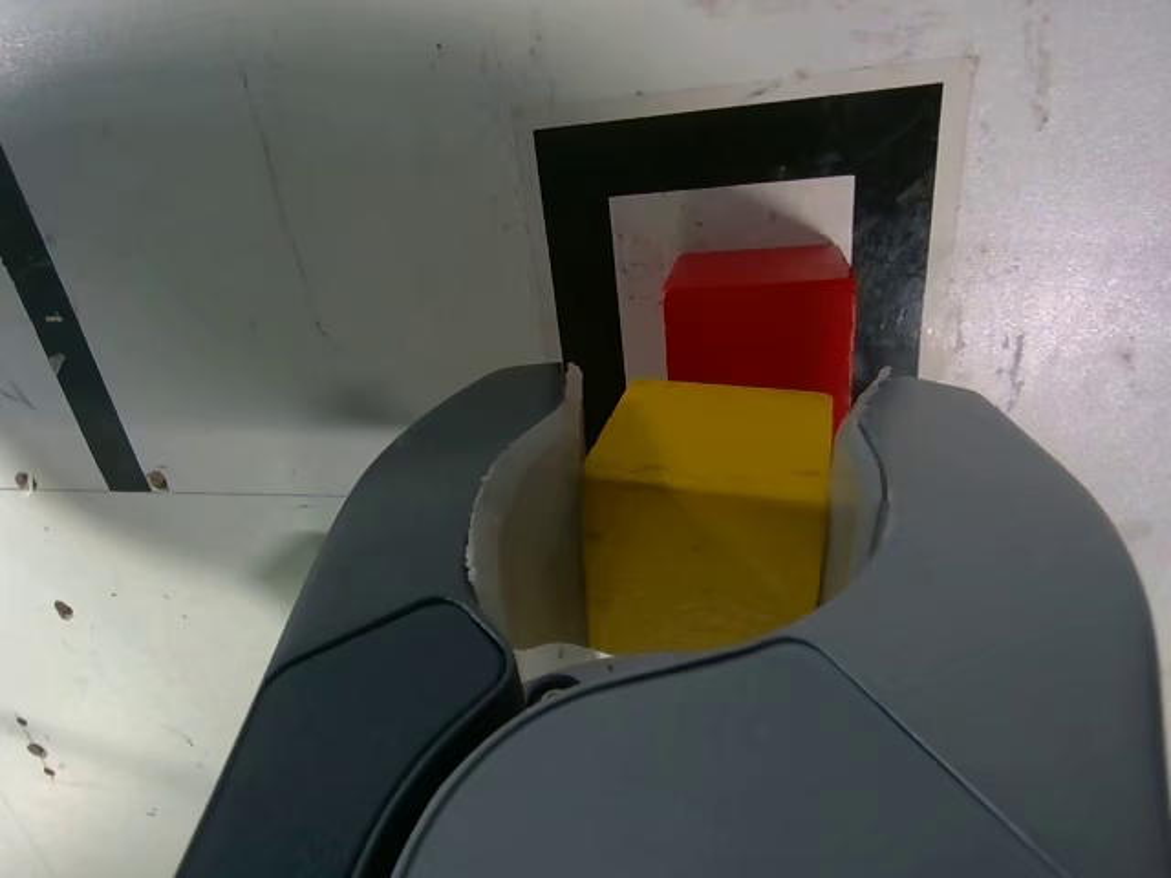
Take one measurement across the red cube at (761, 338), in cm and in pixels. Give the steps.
Physical size ≈ 4.0 cm
Edge pixels: (665, 338), (853, 338)
Size in pixels = 853 − 665 = 188 px
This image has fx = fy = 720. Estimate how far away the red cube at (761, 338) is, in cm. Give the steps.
Depth = focal length × physical size / size in pixels = 720 × 4.0 / 188 = 15.3 cm
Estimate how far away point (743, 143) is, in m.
0.176
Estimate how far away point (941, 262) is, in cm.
17.8
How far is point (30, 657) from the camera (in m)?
0.338
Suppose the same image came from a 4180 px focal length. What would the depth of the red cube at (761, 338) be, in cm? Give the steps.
Depth = focal length × physical size / size in pixels = 4180 × 4.0 / 188 = 88.9 cm
